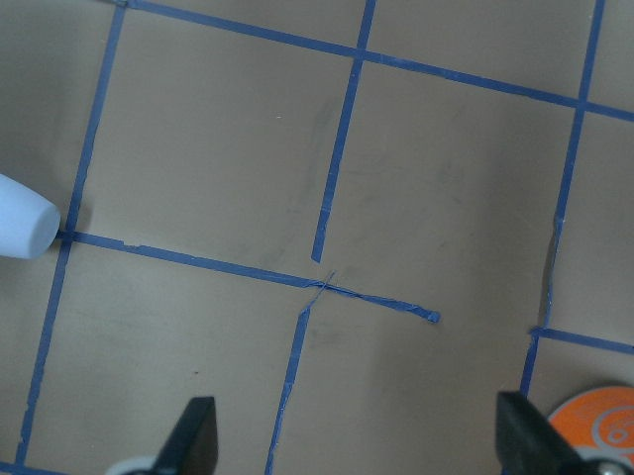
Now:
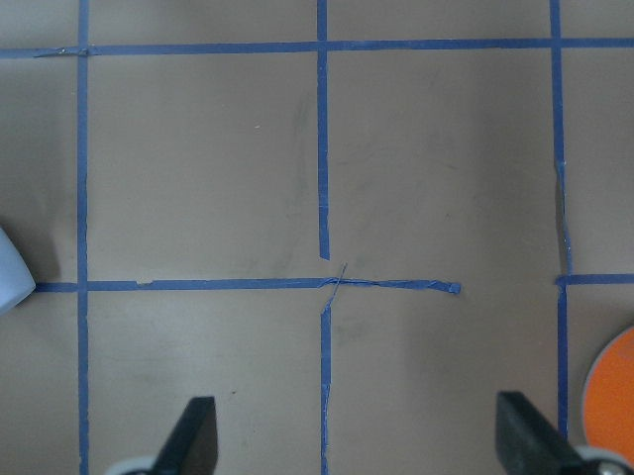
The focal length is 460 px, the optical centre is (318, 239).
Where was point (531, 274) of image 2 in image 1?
[509, 320]
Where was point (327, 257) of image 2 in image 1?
[318, 260]
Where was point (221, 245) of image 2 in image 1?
[216, 225]
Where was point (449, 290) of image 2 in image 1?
[428, 317]
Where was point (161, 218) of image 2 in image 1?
[163, 185]
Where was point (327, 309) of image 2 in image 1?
[307, 310]
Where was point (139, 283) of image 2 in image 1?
[126, 244]
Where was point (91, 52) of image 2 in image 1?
[130, 5]
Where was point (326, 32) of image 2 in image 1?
[366, 41]
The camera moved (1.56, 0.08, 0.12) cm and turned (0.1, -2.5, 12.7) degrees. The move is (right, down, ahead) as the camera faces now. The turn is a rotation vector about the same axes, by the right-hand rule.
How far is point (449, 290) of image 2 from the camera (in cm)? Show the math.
Match in image 1: (428, 317)
Lens distortion: small
With the camera's turn undone = (428, 317) rotated by (-0.1, 2.5, -12.7) degrees = (464, 290)
Parallax in x = 464 - 449 = 15 px
Pixels from centre = 464 - 318 = 146 px
Depth = (focal length * move right - pixels from centre * move ahead) / parallax = (460 * 1.56 - 146 * 0.12) / 15 = (717.6 - 17.52) / 15 = 700.08 / 15 = 46.7 cm
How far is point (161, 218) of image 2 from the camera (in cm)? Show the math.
Match in image 1: (163, 185)
Lens distortion: small
With the camera's turn undone = (163, 185) rotated by (-0.1, 2.5, -12.7) degrees = (177, 219)
Parallax in x = 177 - 161 = 16 px
Pixels from centre = 177 - 318 = -141 px
Depth = (focal length * move right - pixels from centre * move ahead) / parallax = (460 * 1.56 - (-141) * 0.12) / 16 = (717.6 - (-16.92)) / 16 = 734.52 / 16 = 45.9 cm
